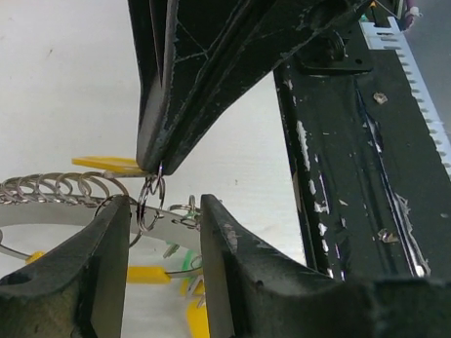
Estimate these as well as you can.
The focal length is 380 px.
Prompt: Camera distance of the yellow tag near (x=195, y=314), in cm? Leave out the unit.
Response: 23.0

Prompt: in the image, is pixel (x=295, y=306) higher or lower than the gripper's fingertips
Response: lower

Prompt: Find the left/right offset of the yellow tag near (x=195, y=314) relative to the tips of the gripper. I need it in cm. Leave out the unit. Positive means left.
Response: -1.8

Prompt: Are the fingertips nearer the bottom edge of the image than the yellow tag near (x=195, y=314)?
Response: no

